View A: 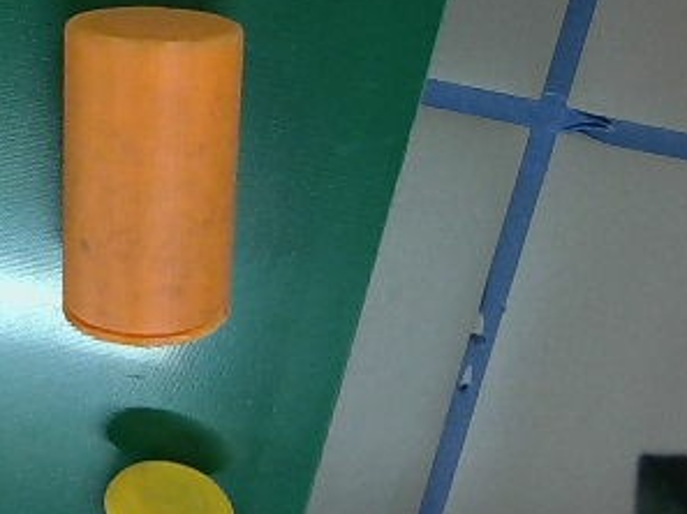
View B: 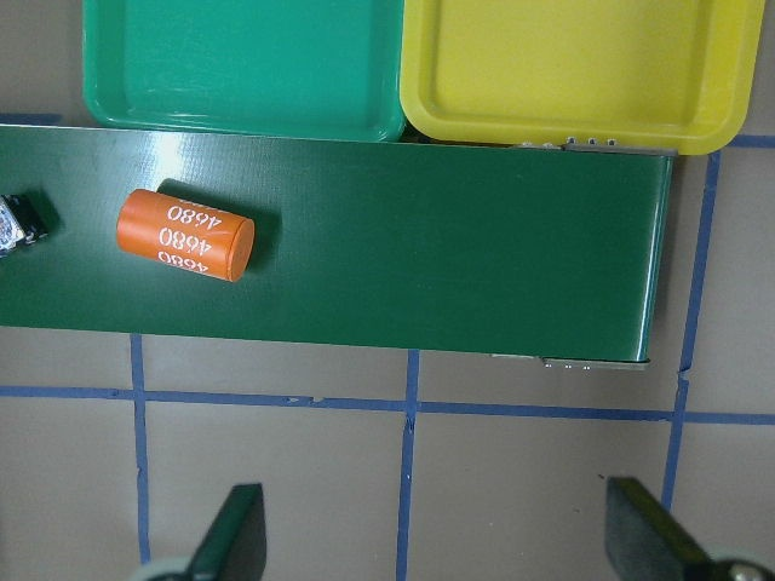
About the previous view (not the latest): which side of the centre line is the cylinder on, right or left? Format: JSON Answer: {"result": "left"}
